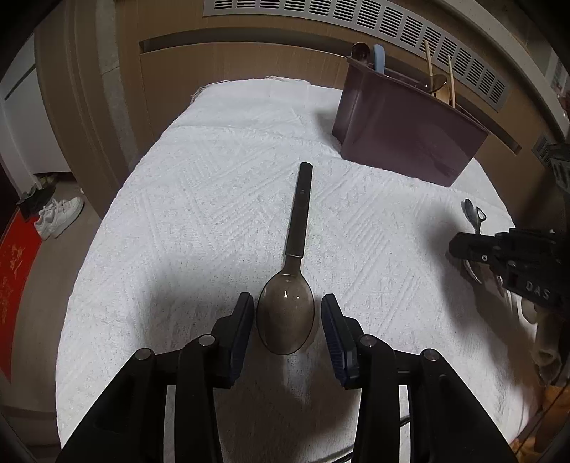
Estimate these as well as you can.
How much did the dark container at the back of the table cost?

I can't tell what the container cost from a photo.

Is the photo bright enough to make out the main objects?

Yes, the light is bright enough to see the main objects clearly.

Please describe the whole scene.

A spoon with a dark handle lies on a table with a white covering, between the black fingers of a gripper. A dark purple container holding utensils stands near the back, and another black gripper is at the right edge near some more utensils. Behind the table is a brown panel with rows of vents.

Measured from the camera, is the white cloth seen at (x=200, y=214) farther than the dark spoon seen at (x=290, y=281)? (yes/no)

Yes

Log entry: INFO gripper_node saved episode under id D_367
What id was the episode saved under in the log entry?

The episode was saved under id D_367.

